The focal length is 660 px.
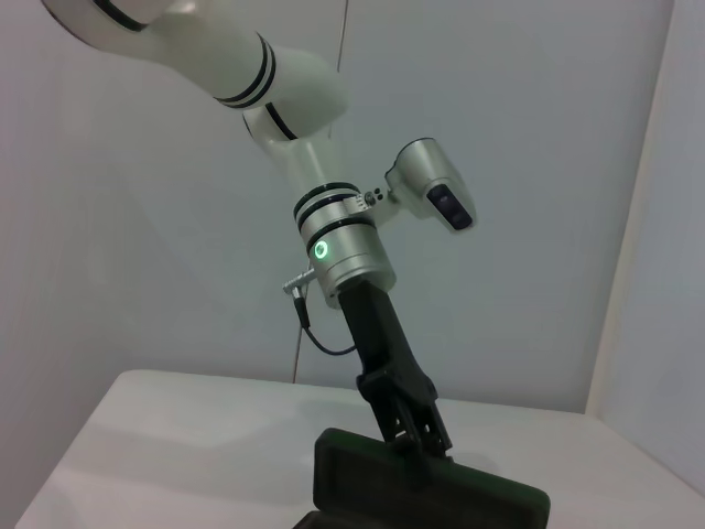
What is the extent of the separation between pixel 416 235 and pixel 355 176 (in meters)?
0.100

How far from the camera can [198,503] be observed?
19.09 inches

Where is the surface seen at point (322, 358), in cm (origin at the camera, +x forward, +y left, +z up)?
(78.6, 4.5, -10.8)

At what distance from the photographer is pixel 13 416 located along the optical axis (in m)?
0.761

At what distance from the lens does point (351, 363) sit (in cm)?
79.3

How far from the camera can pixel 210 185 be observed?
73.3cm

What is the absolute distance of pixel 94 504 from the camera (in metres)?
0.469

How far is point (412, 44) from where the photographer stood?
0.725m

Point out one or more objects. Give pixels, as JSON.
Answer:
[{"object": "lid", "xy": [441, 497]}]

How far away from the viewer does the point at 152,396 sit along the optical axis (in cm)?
66.5

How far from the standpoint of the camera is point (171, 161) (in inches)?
28.47

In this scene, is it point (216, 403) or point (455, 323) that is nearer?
point (216, 403)

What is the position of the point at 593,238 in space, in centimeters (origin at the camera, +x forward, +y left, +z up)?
(80.5, -28.0, 3.4)

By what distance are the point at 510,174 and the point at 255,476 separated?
1.464 ft

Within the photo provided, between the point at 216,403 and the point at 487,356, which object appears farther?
the point at 487,356

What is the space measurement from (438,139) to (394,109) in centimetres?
6.0

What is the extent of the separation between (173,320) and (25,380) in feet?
0.578
